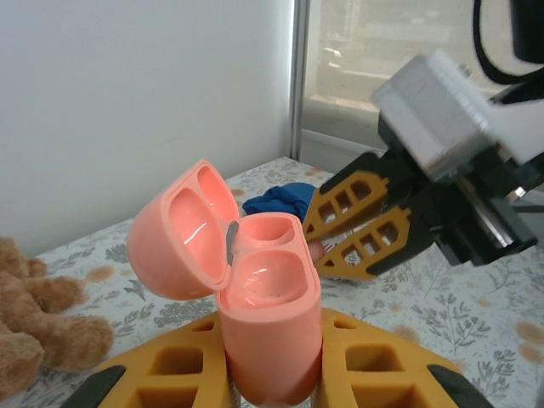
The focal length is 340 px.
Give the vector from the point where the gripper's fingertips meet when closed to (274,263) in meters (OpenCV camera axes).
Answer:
(0.000, -0.022, -0.019)

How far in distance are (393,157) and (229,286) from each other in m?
0.14

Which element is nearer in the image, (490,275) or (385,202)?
(385,202)

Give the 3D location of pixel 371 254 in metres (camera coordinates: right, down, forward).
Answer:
(0.058, 0.028, 0.188)

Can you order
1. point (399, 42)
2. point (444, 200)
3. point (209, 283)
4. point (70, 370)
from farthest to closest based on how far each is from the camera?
point (399, 42), point (70, 370), point (444, 200), point (209, 283)

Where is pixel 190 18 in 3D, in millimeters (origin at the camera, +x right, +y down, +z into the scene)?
(-162, -388, 693)

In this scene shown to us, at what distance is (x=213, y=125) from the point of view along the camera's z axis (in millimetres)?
838

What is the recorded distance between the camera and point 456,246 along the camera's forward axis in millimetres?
189

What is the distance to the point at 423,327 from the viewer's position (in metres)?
0.47

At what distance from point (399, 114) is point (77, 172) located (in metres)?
0.66

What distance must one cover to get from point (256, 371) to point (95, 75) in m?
0.67

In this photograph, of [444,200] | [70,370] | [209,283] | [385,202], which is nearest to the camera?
[209,283]

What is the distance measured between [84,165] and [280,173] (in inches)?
18.80

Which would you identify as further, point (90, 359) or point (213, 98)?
point (213, 98)

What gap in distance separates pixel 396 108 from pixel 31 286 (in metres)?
0.54

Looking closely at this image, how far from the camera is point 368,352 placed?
0.07 meters

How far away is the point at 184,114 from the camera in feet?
2.51

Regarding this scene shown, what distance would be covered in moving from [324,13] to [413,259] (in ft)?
2.18

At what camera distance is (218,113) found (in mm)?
836

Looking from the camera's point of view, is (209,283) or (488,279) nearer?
(209,283)

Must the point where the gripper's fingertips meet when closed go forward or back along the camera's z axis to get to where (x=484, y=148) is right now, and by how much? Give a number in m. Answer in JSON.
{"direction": "forward", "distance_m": 0.019}

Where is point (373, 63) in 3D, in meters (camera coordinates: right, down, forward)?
(0.267, -0.357, 0.844)

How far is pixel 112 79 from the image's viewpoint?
24.58 inches

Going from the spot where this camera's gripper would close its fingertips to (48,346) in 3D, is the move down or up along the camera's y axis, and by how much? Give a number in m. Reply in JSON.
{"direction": "down", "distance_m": 0.124}

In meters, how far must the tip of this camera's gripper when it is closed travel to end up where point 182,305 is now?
0.44

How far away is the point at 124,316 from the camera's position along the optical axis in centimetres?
48.1

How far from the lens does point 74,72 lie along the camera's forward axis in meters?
0.57
